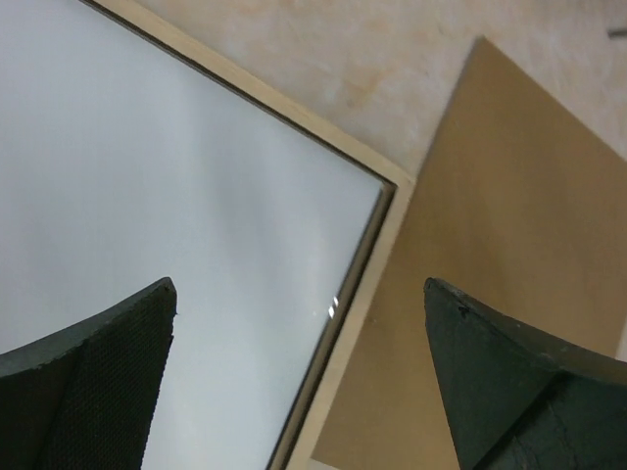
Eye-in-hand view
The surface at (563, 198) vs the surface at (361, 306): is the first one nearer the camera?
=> no
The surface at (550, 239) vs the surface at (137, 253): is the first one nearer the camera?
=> no
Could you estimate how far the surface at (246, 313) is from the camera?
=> ~0.312 metres
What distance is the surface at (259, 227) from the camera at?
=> ~0.319 metres
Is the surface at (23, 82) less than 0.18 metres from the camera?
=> no
